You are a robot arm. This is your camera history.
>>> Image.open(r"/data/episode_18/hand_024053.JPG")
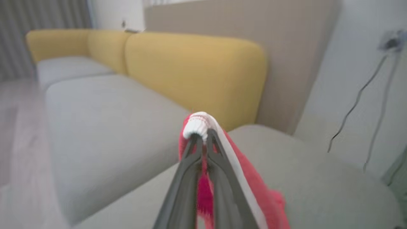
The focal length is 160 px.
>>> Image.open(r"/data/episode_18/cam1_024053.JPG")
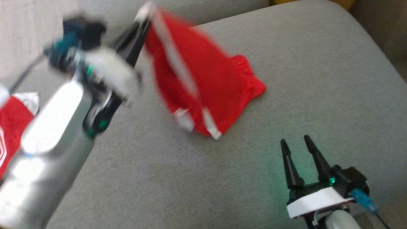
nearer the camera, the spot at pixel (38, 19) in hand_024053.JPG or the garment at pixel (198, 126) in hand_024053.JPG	the garment at pixel (198, 126) in hand_024053.JPG
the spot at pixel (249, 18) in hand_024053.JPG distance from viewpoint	809 millimeters
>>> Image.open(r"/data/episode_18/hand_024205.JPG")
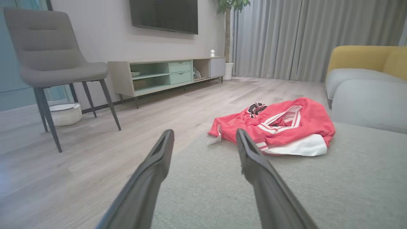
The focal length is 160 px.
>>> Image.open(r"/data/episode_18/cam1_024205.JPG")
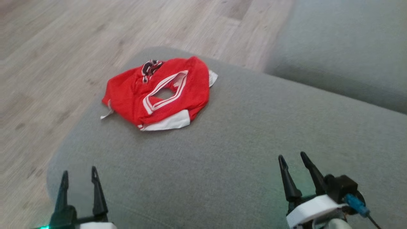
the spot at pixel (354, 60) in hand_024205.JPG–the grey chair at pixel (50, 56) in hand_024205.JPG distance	3434 millimeters
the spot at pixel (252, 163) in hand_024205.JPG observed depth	77 millimeters
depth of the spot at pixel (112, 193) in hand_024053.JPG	430 millimeters
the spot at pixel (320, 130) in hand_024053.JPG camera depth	948 millimeters
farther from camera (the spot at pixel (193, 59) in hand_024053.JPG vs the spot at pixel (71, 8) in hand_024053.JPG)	the spot at pixel (71, 8) in hand_024053.JPG
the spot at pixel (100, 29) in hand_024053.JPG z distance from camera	2394 millimeters
